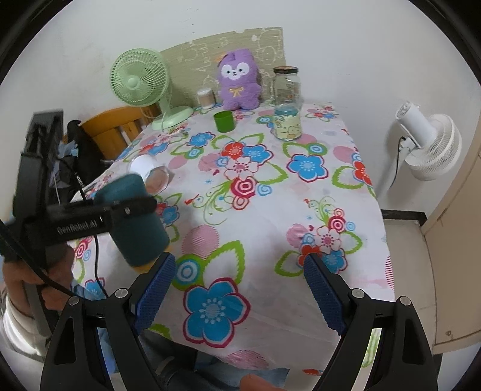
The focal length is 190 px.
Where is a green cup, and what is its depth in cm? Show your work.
Pixel: (224, 120)
Edge pixels: (215, 124), (234, 119)
Apparent span = √((234 − 215)² + (124 − 119)²) = 20 px
Real span ≈ 5.0 cm
Distance = focal length × real span / apparent span = 190 × 5.0 / 20 = 47.5 cm
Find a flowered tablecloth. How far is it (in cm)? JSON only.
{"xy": [271, 195], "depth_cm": 30.1}
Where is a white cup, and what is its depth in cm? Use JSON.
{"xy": [147, 168], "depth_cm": 31.7}
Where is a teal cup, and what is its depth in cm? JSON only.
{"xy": [135, 223], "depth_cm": 16.7}
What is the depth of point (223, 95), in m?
0.54
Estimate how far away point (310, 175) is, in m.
0.32
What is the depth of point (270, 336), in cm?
16.8
